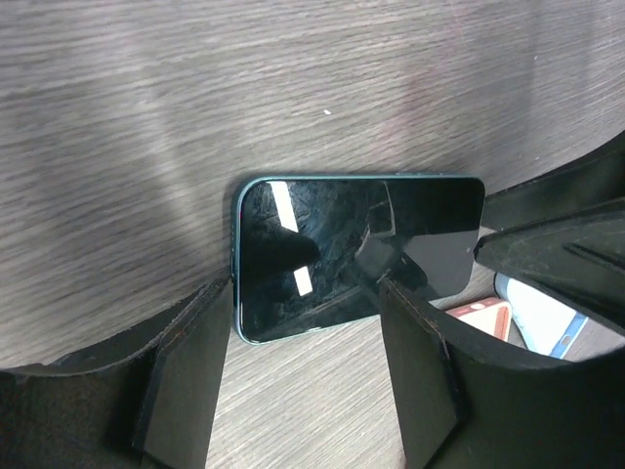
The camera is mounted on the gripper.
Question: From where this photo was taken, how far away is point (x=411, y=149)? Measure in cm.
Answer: 19.0 cm

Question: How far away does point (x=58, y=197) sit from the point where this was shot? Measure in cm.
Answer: 11.5 cm

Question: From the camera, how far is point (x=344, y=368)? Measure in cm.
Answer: 20.5 cm

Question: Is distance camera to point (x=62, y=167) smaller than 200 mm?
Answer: yep

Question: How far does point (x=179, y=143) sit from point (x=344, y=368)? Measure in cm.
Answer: 14.2 cm

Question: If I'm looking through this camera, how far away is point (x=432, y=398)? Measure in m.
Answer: 0.086 m

